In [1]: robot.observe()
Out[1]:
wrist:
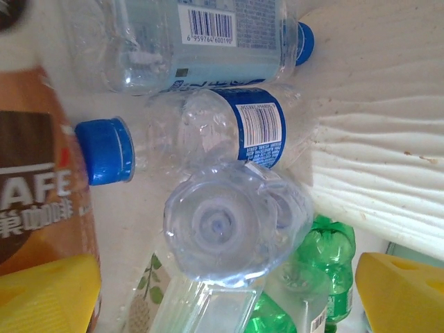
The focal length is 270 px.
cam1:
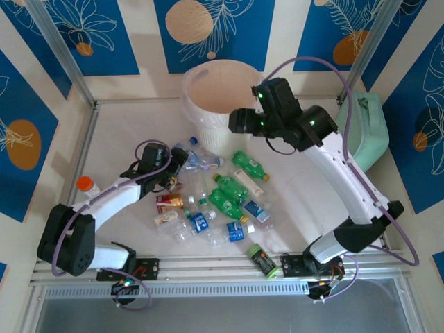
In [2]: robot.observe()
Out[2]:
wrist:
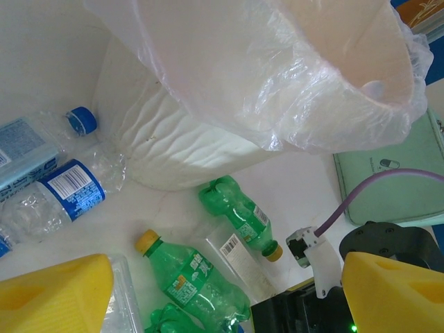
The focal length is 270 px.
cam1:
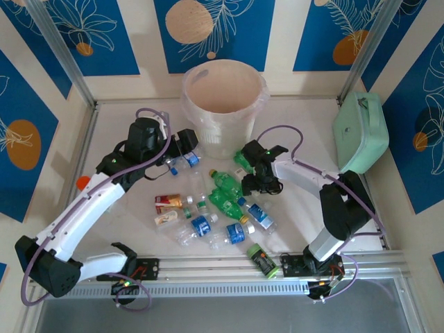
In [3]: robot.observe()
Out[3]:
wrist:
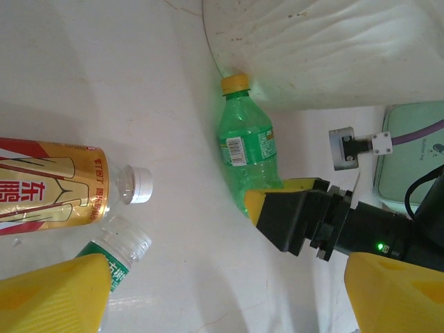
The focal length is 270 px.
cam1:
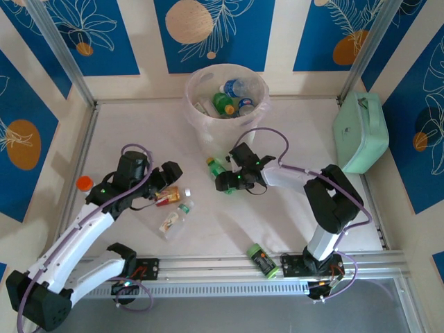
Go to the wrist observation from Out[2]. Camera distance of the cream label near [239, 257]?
0.365 m
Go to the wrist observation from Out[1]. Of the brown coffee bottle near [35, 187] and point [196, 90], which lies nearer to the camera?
The brown coffee bottle near [35, 187]
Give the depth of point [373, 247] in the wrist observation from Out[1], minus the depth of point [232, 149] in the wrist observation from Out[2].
0.306 m
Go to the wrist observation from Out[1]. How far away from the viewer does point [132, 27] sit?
0.101 m
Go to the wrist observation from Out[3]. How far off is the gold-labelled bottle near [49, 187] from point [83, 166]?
0.024 m
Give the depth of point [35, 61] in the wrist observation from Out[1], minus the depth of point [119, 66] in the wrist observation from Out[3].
-0.123 m
